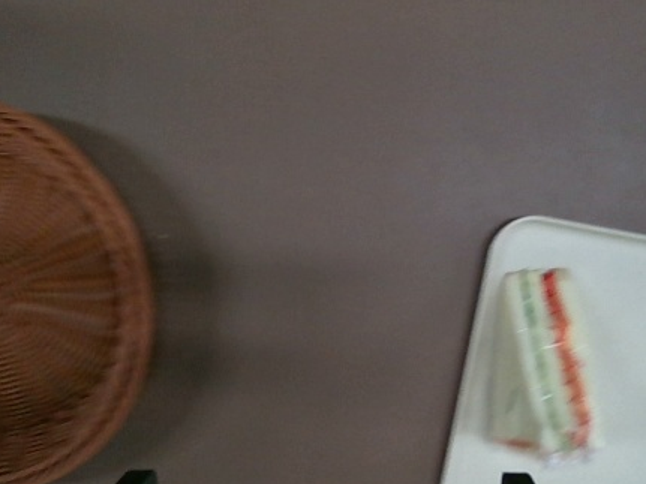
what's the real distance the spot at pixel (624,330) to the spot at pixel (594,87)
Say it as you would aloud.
Nineteen centimetres
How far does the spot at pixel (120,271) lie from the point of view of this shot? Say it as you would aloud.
Forty-two centimetres
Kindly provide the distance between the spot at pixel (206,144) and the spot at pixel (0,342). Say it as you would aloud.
Twenty-two centimetres
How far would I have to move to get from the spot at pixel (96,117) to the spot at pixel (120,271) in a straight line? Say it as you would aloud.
Thirteen centimetres
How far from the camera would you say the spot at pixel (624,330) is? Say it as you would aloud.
Forty-four centimetres
